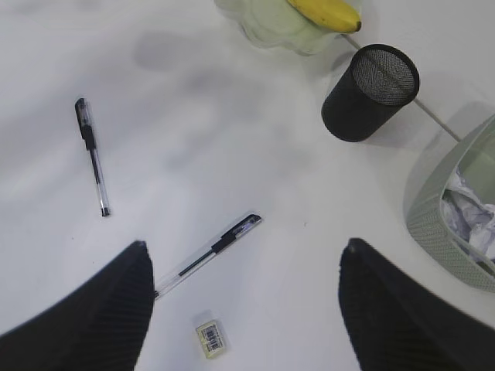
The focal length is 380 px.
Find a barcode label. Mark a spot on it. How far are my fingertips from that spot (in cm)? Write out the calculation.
Where the fingertips would meet: pixel (245, 250), depth ≈ 12.1 cm
Barcode label: pixel (210, 338), depth ≈ 40.0 cm
Forward = object depth - fingertip depth = 40.0 - 12.1 = 27.9 cm
Right of the fingertips ≈ -3.9 cm
Down from the fingertips ≈ 15.1 cm
Total distance = √(forward² + right² + down²) = √(27.9² + (-3.9)² + 15.1²) = 32.0 cm
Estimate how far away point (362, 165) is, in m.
0.507
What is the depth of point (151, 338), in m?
0.403
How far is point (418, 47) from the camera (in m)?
0.590
